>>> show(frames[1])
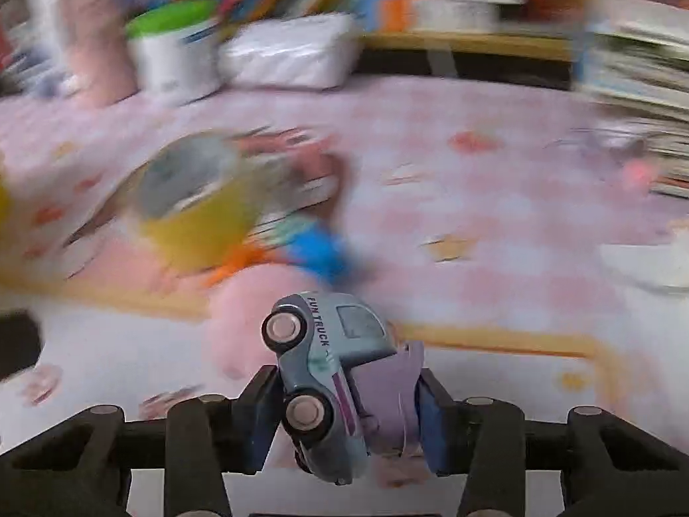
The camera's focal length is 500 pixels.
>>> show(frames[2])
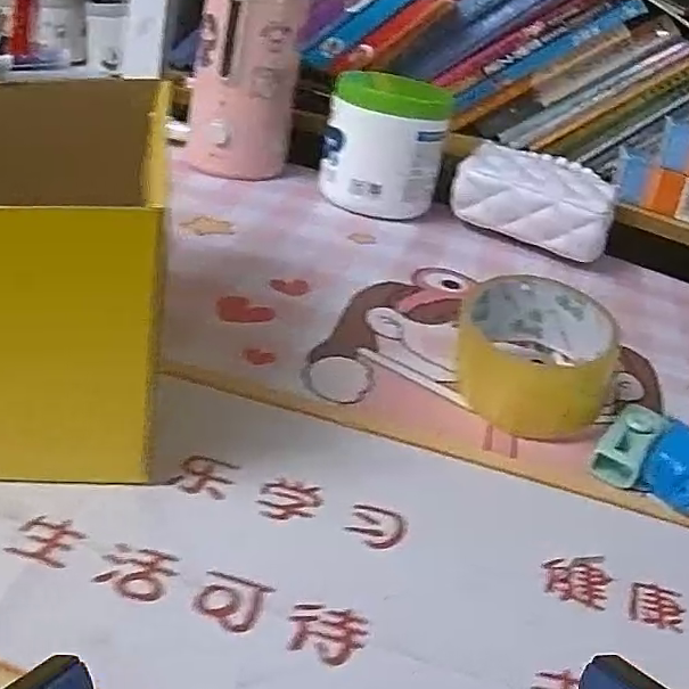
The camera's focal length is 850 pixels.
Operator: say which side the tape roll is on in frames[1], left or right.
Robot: left
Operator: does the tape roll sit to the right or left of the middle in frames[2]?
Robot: right
